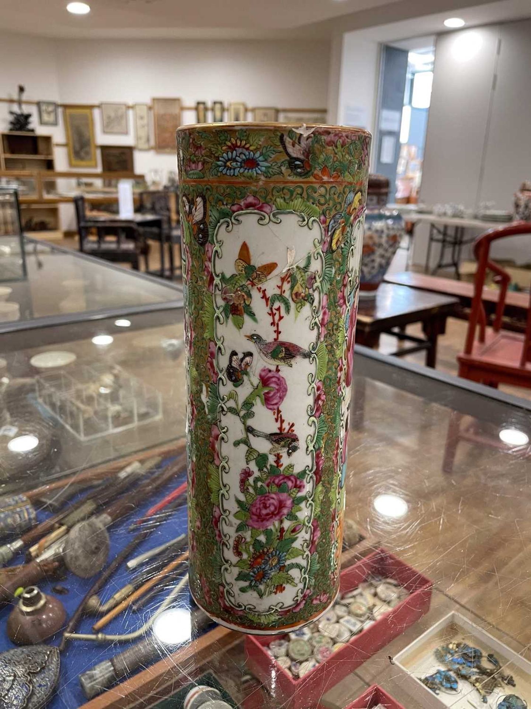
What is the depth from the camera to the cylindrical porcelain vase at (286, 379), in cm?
38.2
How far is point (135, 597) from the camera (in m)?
0.503
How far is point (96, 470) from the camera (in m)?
0.712
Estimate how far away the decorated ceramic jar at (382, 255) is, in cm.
174.9
